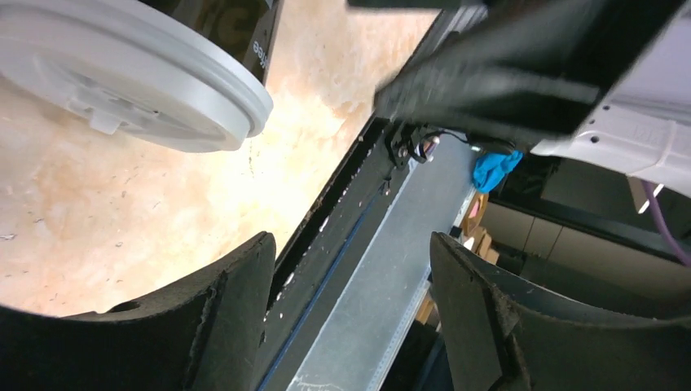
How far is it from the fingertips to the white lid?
Approx. 10.4 cm.
